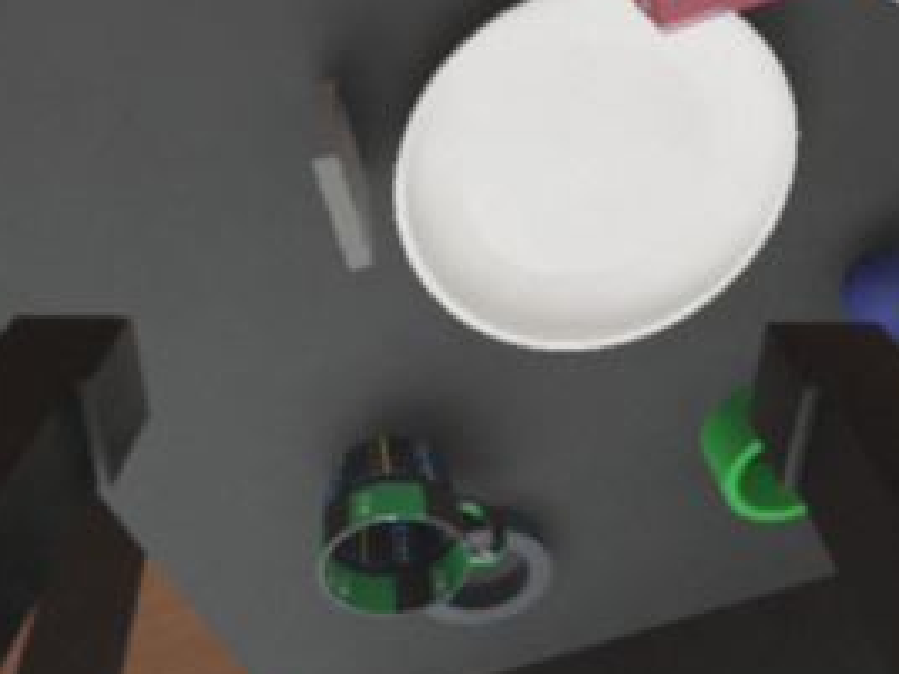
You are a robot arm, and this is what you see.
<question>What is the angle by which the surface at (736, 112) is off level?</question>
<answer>22 degrees.</answer>
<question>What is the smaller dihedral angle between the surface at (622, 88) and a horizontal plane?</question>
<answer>0 degrees.</answer>
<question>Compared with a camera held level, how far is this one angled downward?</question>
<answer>52 degrees.</answer>
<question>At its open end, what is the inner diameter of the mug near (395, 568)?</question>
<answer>0.09m.</answer>
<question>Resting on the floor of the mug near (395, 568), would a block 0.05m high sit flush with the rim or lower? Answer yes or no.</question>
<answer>Yes.</answer>
